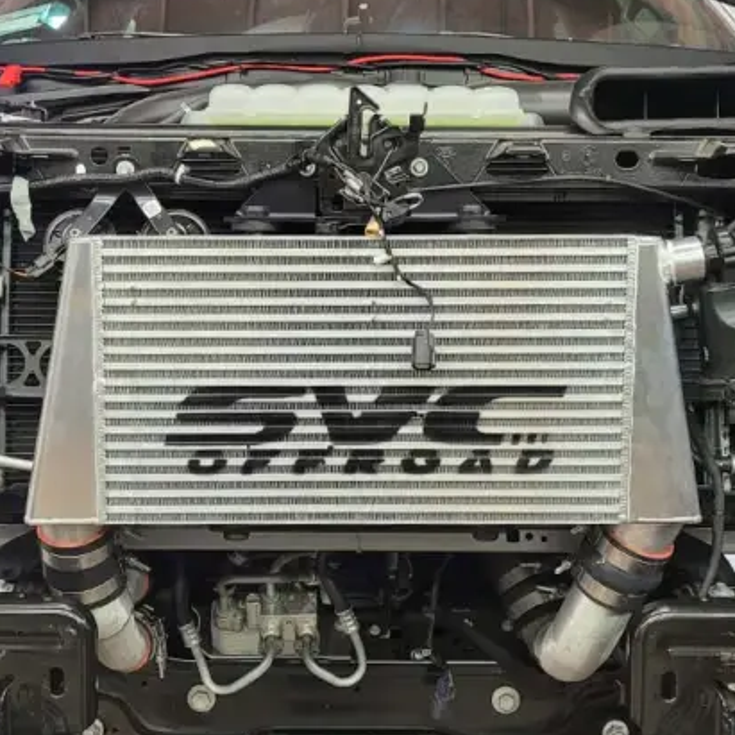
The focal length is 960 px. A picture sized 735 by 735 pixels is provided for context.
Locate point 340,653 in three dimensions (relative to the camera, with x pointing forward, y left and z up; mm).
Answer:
(1976, 56, -592)

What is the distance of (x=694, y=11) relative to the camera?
8.98ft

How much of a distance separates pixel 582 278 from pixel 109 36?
151 cm

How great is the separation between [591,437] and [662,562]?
0.84 ft

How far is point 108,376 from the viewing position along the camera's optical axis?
155 centimetres

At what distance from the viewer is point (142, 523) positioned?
1.57 meters

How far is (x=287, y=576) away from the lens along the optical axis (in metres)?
1.89

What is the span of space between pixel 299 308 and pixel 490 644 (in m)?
0.83

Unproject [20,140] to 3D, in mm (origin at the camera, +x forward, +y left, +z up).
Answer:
(1738, 621, 406)

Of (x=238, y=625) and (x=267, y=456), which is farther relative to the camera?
(x=238, y=625)

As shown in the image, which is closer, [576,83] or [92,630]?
[92,630]

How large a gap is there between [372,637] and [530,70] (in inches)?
55.8

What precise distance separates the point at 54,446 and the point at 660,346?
0.99 meters

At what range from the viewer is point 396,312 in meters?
1.55

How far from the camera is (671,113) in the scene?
2100 mm

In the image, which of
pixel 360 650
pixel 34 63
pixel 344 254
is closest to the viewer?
pixel 344 254

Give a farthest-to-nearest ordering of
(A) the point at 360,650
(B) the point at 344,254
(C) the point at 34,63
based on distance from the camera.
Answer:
(C) the point at 34,63, (A) the point at 360,650, (B) the point at 344,254

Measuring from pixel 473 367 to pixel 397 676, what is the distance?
73 cm

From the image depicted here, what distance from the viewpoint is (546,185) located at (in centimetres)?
176

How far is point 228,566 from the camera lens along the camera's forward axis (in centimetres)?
195

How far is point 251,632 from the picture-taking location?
1907 millimetres

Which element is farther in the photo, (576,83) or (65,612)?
(576,83)

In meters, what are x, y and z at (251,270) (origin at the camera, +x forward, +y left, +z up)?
(1.54, 0.19, 0.15)
